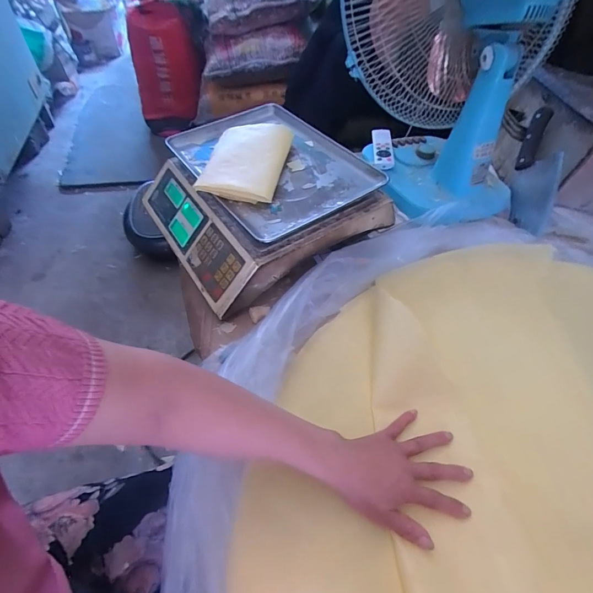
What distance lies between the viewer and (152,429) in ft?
1.044

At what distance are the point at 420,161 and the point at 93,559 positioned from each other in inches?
32.22

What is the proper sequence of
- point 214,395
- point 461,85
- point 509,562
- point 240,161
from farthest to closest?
point 461,85
point 240,161
point 509,562
point 214,395

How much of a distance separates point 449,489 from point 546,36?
784 millimetres

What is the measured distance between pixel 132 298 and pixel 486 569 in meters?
1.118

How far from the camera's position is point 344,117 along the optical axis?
4.350 ft

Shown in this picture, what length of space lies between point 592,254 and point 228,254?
2.106ft

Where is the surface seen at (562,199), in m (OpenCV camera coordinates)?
(0.490, -0.179, 0.675)

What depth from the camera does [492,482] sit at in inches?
16.90

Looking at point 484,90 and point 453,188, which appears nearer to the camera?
point 484,90

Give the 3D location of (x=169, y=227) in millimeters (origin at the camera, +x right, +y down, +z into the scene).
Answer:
(-220, -120, 635)

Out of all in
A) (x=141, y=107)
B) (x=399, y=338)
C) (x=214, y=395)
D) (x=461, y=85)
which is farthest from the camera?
(x=141, y=107)

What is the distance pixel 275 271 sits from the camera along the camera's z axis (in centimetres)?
52.8

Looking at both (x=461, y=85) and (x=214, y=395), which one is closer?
(x=214, y=395)

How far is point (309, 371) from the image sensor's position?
0.500 meters

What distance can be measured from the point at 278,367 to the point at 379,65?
1.752 feet

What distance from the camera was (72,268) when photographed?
122.2 centimetres

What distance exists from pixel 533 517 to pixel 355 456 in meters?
0.213

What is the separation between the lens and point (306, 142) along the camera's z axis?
2.139 ft

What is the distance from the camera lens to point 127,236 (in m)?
1.261

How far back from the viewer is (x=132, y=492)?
0.441m

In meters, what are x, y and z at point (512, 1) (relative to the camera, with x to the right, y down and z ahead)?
(0.290, -0.395, 0.491)
